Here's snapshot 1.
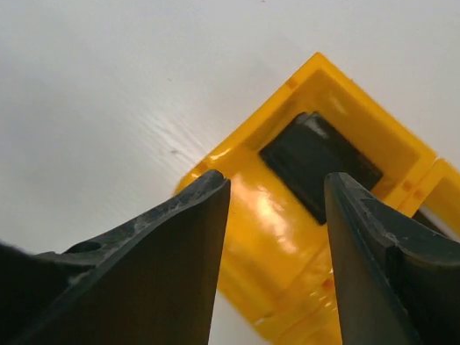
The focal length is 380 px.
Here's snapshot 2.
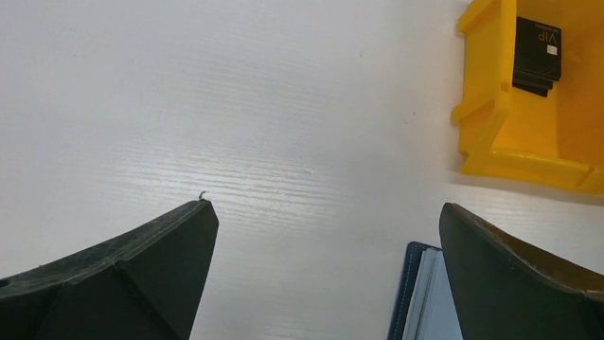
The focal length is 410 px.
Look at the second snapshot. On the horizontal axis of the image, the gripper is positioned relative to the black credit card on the left.
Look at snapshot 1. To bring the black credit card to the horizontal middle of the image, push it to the left.
